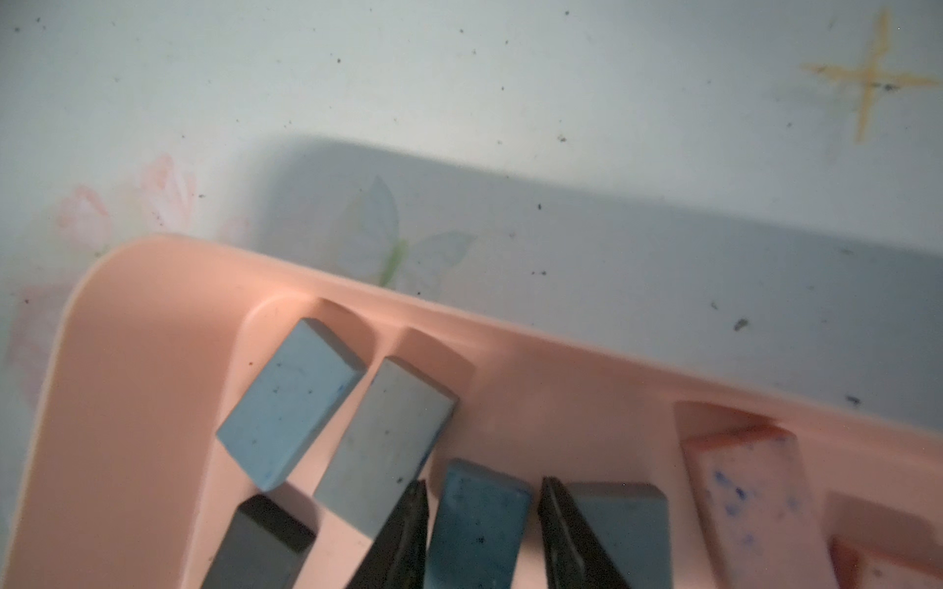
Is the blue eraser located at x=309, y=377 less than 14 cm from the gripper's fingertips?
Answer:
yes
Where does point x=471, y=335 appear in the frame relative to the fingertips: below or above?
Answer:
above
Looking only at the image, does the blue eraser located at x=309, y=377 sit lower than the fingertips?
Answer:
no
